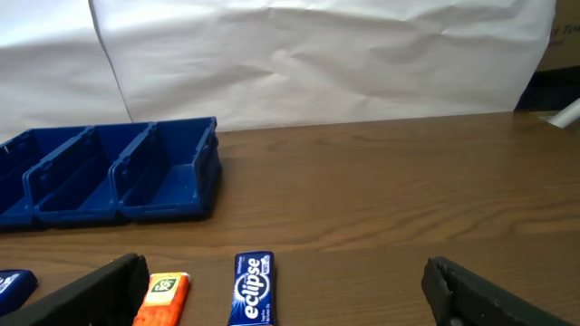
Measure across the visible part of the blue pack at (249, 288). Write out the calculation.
Real size ≈ 3.6 cm
Endpoints: (234, 288), (275, 288)
Size in the image = 275 - 234 = 41 px
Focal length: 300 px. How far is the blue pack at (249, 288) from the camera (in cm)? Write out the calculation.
Distance = focal length · real size / size in the image = 300 · 3.6 / 41 = 26.3 cm
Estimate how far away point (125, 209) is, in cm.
35.1
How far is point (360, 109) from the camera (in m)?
0.611
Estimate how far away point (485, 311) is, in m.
0.071
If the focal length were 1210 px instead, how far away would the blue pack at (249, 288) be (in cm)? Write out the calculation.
Distance = focal length · real size / size in the image = 1210 · 3.6 / 41 = 106.2 cm
